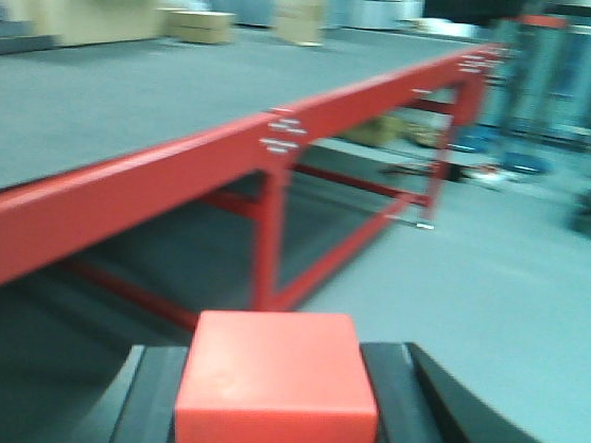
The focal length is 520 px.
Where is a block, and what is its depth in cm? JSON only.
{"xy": [277, 407], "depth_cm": 9.2}
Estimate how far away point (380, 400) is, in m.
0.110
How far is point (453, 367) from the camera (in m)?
1.570
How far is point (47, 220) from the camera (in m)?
0.668
